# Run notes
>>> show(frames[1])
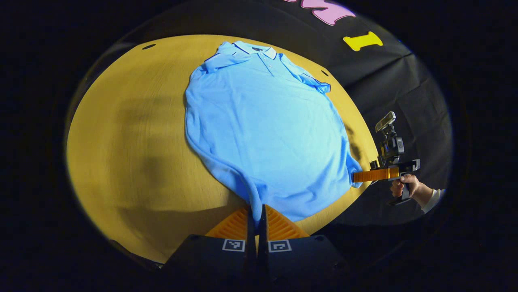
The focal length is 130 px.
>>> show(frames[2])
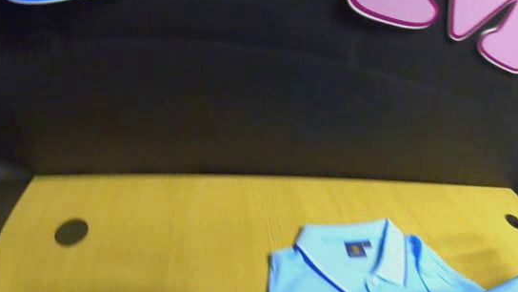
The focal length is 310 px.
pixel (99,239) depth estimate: 36.6 centimetres
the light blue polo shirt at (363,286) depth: 32.1 centimetres
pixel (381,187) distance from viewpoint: 53.4 centimetres
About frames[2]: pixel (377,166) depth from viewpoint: 49.2 centimetres
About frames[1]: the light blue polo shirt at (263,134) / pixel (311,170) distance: 11.0 centimetres
